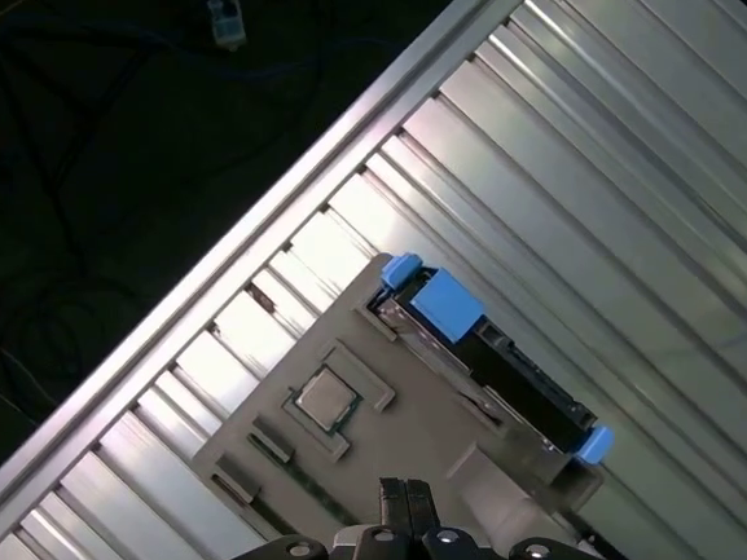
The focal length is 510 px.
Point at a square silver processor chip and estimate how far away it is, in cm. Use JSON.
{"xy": [328, 397], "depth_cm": 35.5}
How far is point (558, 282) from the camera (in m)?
0.379
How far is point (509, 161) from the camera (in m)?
0.383
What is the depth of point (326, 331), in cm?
36.5
